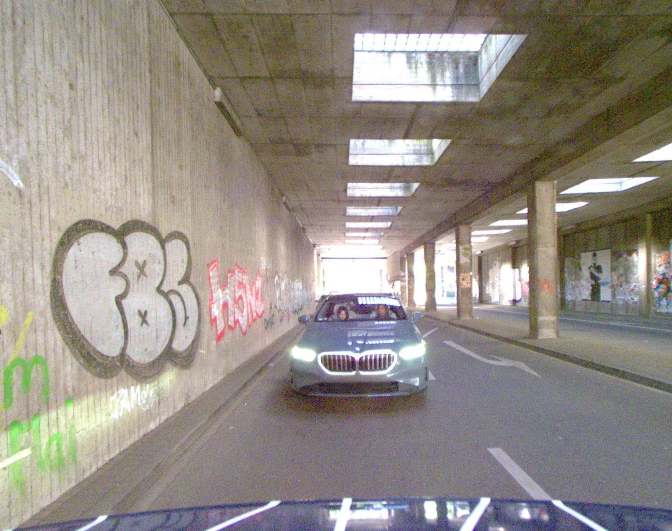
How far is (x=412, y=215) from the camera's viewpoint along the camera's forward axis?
59.9ft

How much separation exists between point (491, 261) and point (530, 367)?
30.7m

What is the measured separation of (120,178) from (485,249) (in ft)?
120

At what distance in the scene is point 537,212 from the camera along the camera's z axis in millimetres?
10406

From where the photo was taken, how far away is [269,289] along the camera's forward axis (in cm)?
1175

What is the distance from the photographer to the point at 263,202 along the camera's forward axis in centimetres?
1132

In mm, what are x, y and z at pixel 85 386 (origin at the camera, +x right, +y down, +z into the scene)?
(-2042, 991, 3326)

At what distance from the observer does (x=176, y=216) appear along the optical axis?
5.35 m

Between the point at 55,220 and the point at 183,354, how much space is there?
2604 millimetres

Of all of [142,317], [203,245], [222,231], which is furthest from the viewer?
[222,231]

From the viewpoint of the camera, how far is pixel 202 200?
637 cm

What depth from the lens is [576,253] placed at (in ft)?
76.1

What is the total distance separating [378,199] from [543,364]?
8545mm

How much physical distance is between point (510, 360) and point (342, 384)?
550cm

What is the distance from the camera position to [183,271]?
5398 millimetres

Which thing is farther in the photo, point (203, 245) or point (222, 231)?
point (222, 231)

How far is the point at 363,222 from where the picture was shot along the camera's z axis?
65.2 feet

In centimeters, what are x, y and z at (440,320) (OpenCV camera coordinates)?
(481, 255, 1845)

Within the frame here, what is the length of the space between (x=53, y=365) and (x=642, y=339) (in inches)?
555

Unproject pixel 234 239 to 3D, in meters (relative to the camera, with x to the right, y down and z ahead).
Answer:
(-1.97, -0.48, 8.08)

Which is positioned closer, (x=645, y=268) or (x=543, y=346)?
(x=543, y=346)

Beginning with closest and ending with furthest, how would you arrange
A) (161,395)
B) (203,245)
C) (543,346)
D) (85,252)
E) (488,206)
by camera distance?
1. (85,252)
2. (161,395)
3. (203,245)
4. (543,346)
5. (488,206)

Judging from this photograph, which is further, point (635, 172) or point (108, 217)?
point (635, 172)
